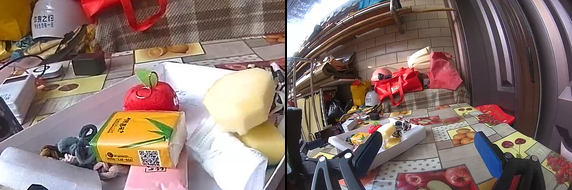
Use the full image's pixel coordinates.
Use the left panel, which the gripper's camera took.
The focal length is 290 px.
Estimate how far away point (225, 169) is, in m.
0.226
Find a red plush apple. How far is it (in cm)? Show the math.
Position in the image: (149, 96)
Endpoints: (127, 90), (175, 90)
Size in pixels = 175 − 127 = 48 px
Physical size ≈ 5.7 cm
Depth = focal length × physical size / size in pixels = 290 × 5.7 / 48 = 34.4 cm
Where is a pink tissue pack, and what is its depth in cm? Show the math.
Position in the image: (156, 186)
Endpoints: (126, 180), (187, 179)
Size in pixels = √((187 − 126)² + (180 − 179)²) = 61 px
Physical size ≈ 4.9 cm
Depth = focal length × physical size / size in pixels = 290 × 4.9 / 61 = 23.3 cm
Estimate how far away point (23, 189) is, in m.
0.193
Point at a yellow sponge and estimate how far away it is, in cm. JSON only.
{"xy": [241, 99], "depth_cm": 24.0}
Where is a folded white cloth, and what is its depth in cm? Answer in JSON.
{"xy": [230, 156], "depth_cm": 23.0}
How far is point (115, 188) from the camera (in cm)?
25.6
